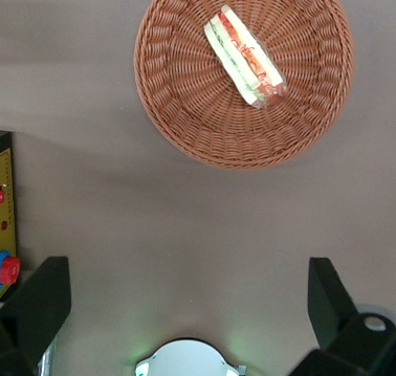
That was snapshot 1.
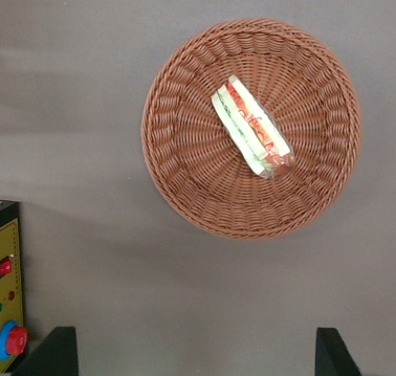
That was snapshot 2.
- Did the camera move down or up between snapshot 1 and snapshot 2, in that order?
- Up.
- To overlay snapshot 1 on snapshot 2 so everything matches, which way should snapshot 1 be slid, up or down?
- Down.
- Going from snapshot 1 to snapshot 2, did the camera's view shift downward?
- No.
